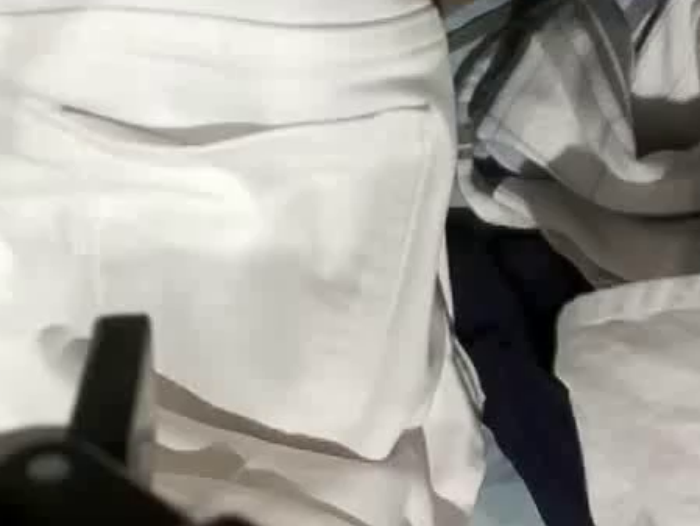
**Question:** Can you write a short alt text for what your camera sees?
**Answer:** A close view of white fabric beside dark navy and grey patterned cloth, with a black gripper part at the lower left.

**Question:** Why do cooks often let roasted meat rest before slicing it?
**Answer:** Resting helps the meat hold on to more of its juices when it is cut.

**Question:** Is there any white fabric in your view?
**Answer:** Yes, white fabric fills much of the view.

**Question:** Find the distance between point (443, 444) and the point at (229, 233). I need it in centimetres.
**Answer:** About 13.6 centimeters

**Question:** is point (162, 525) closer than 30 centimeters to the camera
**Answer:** Yes

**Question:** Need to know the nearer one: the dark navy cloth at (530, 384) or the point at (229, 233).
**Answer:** The point at (229, 233)

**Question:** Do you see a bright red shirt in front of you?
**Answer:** No, there is no bright red shirt in view.

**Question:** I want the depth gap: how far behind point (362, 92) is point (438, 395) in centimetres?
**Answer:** About 9.5 centimeters

